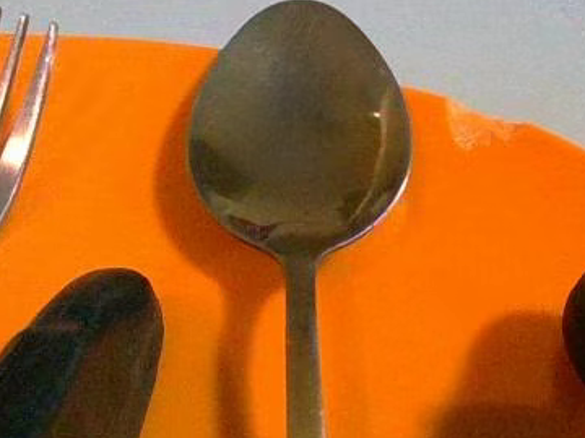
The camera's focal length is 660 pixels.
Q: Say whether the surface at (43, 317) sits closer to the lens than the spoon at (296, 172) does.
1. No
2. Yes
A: 2. Yes
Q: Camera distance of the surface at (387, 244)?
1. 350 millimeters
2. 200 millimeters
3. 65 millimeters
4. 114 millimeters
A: 4. 114 millimeters
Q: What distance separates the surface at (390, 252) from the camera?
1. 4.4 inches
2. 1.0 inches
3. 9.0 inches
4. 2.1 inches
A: 1. 4.4 inches
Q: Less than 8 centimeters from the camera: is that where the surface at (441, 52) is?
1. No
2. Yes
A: 1. No
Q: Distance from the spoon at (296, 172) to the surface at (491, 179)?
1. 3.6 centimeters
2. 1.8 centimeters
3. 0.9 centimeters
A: 1. 3.6 centimeters
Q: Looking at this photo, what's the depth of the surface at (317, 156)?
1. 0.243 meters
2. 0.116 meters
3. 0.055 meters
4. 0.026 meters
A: 2. 0.116 meters
